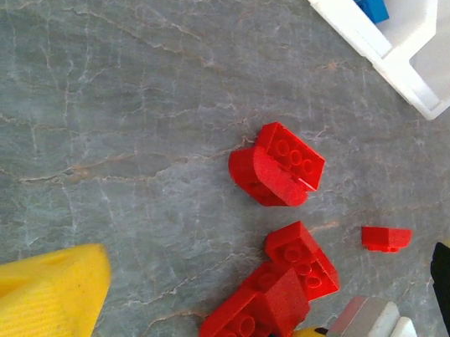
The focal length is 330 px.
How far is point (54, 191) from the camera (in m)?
0.181
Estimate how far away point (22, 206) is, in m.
0.171
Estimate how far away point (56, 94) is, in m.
0.189
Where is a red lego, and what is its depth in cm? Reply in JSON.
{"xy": [377, 238], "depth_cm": 33.8}
